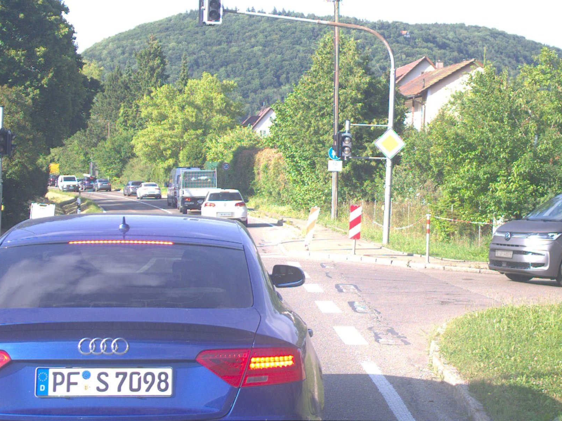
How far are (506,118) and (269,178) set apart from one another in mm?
49711

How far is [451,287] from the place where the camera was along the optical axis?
20.4 meters

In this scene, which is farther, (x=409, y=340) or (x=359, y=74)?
(x=359, y=74)

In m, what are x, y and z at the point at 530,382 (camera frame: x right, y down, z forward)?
(1.86, 1.27, 8.98)

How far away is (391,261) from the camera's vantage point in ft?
84.6

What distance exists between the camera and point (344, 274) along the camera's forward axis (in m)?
22.4

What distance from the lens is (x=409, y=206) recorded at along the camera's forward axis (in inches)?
1646

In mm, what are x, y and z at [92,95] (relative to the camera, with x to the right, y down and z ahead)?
(-11587, -7043, 73855)

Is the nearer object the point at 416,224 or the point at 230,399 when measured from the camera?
the point at 230,399

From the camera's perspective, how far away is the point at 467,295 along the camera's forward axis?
1895cm

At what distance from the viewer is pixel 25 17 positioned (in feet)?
228

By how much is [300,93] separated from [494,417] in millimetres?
49437

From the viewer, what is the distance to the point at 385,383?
9.61 meters

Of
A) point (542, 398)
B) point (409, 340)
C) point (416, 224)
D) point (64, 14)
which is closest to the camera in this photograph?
point (542, 398)

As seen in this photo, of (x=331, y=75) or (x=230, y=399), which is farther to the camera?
(x=331, y=75)

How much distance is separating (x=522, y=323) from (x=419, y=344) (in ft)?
4.49

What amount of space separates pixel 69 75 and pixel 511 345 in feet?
216

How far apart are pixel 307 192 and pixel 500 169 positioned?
32088mm

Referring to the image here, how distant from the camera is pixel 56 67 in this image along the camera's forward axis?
7427 centimetres

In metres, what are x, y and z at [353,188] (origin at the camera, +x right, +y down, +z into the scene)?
(3.26, -0.99, 54.03)

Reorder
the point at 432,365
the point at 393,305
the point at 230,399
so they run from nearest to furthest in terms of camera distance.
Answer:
the point at 230,399 → the point at 432,365 → the point at 393,305

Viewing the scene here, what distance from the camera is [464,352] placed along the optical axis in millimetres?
10506

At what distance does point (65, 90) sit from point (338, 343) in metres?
60.9
